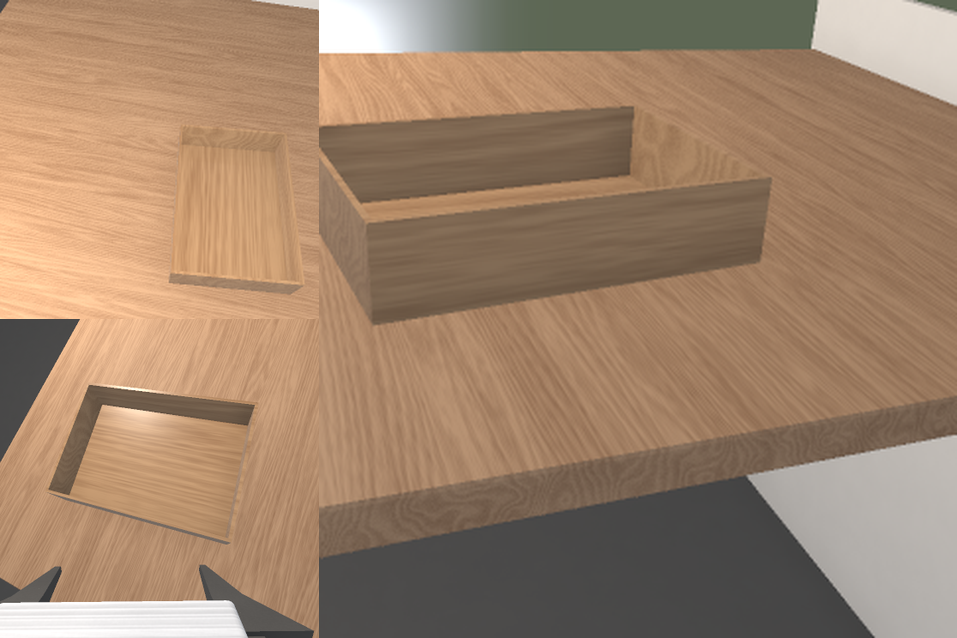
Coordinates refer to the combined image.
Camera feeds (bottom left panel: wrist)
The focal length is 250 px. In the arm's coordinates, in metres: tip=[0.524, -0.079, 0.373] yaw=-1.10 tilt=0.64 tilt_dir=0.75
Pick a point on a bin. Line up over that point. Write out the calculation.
Bin: at (158, 458)
Where the gripper would land if it went straight down: (179, 559)
Error right in the picture ≈ -0.030 m
Error up in the picture ≈ 0.178 m
Picture right, in the arm's axes = (cos(yaw), sin(yaw)) = (cos(-1.10), sin(-1.10)) = (0.454, -0.891)
Picture up, in the arm's axes = (-sin(yaw), cos(yaw)) = (0.891, 0.454)
Move = error right × picture right + error up × picture up = -0.030 × (0.454, -0.891) + 0.178 × (0.891, 0.454) = (0.145, 0.108) m
New position = tip + move = (0.524, -0.079) + (0.145, 0.108) = (0.669, 0.029) m
Distance to move = √(0.145² + 0.108²) = 0.181 m
Lined up already (within 0.02 m)? 0.181 ≥ 0.02, so no
